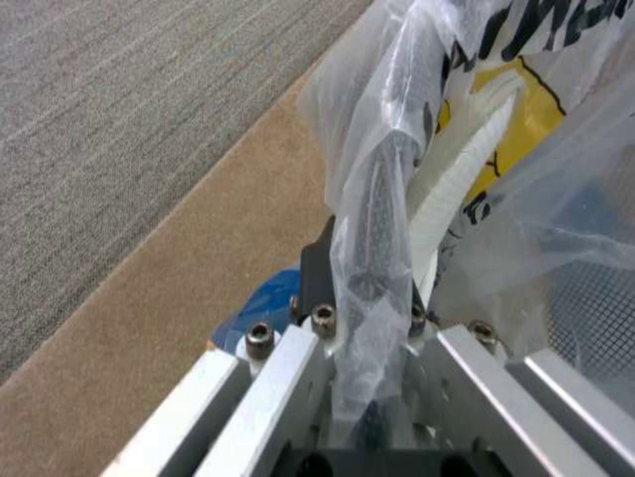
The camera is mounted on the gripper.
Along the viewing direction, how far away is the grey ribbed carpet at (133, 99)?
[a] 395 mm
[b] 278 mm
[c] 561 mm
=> c
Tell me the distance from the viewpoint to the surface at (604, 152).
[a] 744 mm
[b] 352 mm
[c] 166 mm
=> c
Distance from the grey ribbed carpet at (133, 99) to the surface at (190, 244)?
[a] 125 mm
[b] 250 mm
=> b
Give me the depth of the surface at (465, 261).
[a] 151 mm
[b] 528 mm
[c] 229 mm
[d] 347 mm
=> c
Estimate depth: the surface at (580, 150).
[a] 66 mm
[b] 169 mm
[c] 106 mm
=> b
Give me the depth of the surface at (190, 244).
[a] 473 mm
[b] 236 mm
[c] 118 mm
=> a
